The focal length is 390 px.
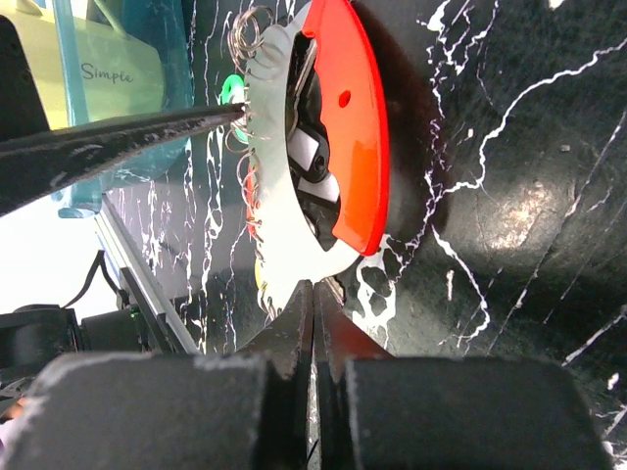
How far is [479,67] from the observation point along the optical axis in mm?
119

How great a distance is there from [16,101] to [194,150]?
0.544ft

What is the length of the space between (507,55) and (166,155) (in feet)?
0.88

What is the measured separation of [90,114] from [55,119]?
24 millimetres

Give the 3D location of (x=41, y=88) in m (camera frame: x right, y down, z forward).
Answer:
(-0.188, -0.103, 0.259)

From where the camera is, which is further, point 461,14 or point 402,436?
point 461,14

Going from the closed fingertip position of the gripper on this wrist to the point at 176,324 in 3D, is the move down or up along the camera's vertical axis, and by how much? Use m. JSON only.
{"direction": "down", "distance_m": 0.069}

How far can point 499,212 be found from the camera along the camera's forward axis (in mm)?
120

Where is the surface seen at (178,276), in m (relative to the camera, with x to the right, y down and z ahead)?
(-0.132, 0.036, 0.365)

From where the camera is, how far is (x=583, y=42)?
97 millimetres

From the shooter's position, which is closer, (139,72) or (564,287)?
(564,287)

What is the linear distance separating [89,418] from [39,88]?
1.006 feet

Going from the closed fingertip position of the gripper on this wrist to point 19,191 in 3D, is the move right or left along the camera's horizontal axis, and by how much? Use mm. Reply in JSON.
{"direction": "left", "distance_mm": 78}

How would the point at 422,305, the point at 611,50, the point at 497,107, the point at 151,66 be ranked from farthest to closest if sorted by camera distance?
the point at 151,66 > the point at 422,305 > the point at 497,107 > the point at 611,50

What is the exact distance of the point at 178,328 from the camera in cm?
39.1

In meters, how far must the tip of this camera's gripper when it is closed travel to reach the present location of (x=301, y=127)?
0.08

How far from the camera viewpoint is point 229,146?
251 millimetres

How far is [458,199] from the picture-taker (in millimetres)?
130

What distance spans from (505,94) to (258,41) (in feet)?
0.45

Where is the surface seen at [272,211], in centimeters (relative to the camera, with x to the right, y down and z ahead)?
(-2.1, -1.3, 17.9)

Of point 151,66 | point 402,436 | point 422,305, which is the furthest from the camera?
point 151,66

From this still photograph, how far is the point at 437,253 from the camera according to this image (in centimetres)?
13.9

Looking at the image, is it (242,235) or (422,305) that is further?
(242,235)

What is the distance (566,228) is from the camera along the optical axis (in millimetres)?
106

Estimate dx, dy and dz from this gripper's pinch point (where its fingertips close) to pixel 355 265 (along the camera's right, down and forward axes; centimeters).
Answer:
(1.9, -0.7, 2.5)

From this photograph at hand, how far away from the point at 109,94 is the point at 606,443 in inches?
13.48

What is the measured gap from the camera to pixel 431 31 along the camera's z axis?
0.13 metres
